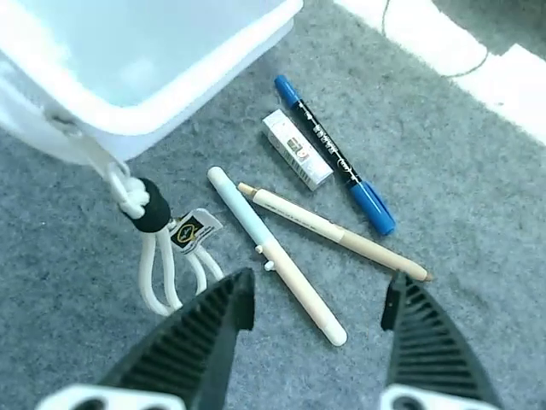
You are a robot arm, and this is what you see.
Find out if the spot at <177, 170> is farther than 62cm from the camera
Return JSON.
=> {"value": false}
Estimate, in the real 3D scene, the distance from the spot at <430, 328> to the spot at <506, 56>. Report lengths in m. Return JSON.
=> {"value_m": 0.315}
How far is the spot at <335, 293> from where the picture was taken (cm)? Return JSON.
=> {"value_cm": 25.6}
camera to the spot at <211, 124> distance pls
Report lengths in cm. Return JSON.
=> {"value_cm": 28.0}
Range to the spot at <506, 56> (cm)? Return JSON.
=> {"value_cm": 32.5}
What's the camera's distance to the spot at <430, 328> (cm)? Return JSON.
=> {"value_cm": 9.8}
